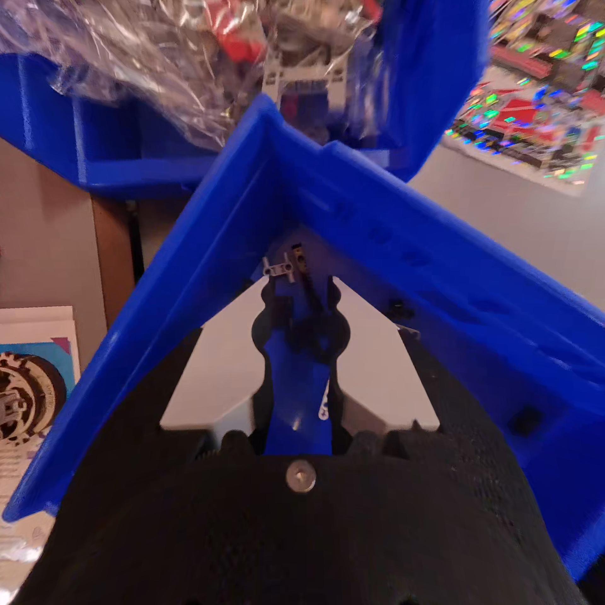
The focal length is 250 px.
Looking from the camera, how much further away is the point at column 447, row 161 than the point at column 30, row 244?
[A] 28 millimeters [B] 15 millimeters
[A]
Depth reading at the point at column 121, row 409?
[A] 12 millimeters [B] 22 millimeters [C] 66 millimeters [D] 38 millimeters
[C]
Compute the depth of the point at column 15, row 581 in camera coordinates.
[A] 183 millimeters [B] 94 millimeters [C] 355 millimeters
[A]
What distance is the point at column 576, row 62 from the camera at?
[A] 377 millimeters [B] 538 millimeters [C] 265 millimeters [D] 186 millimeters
[D]
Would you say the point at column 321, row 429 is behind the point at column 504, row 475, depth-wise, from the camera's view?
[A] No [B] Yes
[B]
